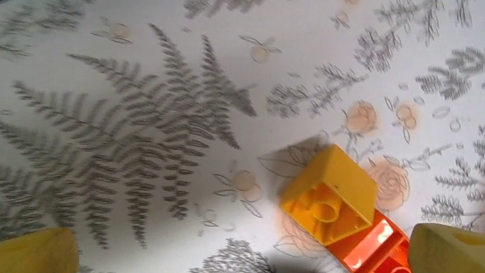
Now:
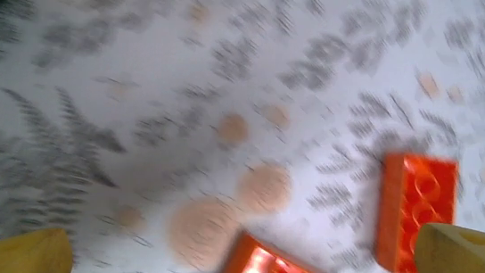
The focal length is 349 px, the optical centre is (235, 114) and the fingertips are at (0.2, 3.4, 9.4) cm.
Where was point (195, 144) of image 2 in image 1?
[323, 123]
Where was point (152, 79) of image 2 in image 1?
[294, 49]
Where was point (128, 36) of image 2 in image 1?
[280, 1]
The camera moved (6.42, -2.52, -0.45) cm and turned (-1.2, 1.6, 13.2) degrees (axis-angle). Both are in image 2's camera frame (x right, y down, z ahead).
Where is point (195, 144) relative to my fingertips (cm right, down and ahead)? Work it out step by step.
Match in image 1: (323, 123)
Lens distortion: small
Corrected for the turn = (323, 123) rotated by (1.2, -1.6, -13.2) degrees = (312, 97)
Disparity in x = 312 - 195 = 117 px
Pixels from centre = 312 - 235 = 77 px
Depth = (focal length · move right - pixels from centre · move ahead) / disparity = (349 · 6.42 - 77 · (-0.45)) / 117 = (2240.58 - (-34.65)) / 117 = 2275.23 / 117 = 19.4 cm
Right of the camera = (x - centre x) · depth / focal length = (195 - 235) · 19.4 / 349 = -2.2 cm
Down from the camera = (y - centre y) · depth / focal length = (144 - 114) · 19.4 / 349 = 1.7 cm
From the fingertips = (right, down, depth) - fingertips = (-2.2, 1.7, 19.4) - (0.2, 3.4, 9.4) = (-2.4, -1.7, 10.0) cm
Would the fingertips close on that exact spot? no
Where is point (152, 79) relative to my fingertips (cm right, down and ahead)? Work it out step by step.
Match in image 1: (294, 49)
Lens distortion: small
Corrected for the turn = (294, 49) rotated by (1.2, -1.6, -13.2) degrees = (267, 31)
Disparity in x = 267 - 152 = 115 px
Pixels from centre = 267 - 235 = 32 px
Depth = (focal length · move right - pixels from centre · move ahead) / disparity = (349 · 6.42 - 32 · (-0.45)) / 115 = (2240.58 - (-14.4)) / 115 = 2254.98 / 115 = 19.6 cm
Right of the camera = (x - centre x) · depth / focal length = (152 - 235) · 19.6 / 349 = -4.7 cm
Down from the camera = (y - centre y) · depth / focal length = (79 - 114) · 19.6 / 349 = -2.0 cm
From the fingertips = (right, down, depth) - fingertips = (-4.7, -2.0, 19.6) - (0.2, 3.4, 9.4) = (-4.9, -5.4, 10.2) cm
Would the fingertips close on that exact spot? no
